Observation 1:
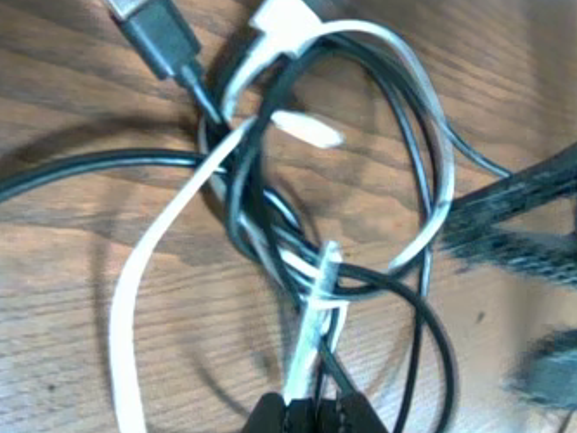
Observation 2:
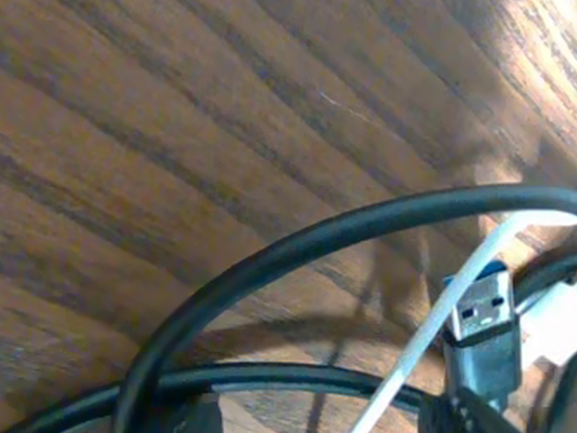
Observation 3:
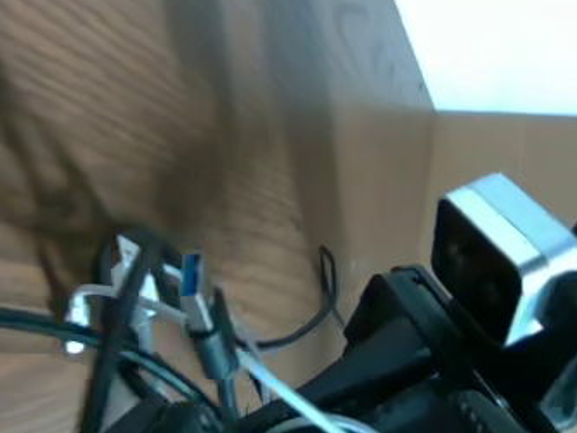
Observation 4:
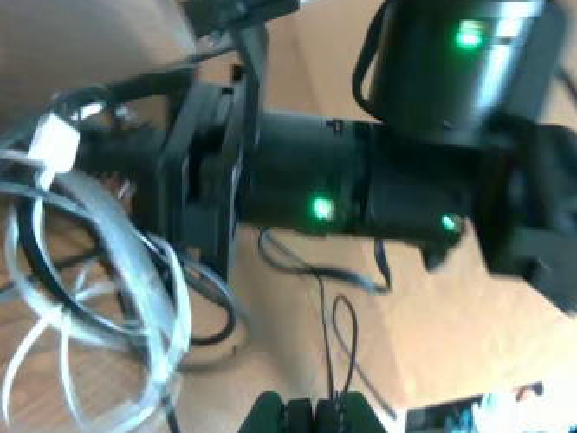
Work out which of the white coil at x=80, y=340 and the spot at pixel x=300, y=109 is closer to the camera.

the white coil at x=80, y=340

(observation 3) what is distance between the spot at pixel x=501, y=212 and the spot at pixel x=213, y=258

0.173 m

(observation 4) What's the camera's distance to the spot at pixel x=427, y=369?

1.087 m

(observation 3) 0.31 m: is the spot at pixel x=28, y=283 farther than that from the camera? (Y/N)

N

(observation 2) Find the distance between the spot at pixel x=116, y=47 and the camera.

0.076 m

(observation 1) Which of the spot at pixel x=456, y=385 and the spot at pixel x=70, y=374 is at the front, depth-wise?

the spot at pixel x=70, y=374

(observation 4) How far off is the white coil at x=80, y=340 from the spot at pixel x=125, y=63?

0.210 m

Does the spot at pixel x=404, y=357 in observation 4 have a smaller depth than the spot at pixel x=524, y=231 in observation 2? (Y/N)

N

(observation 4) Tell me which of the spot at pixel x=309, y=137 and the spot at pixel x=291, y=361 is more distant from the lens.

the spot at pixel x=291, y=361

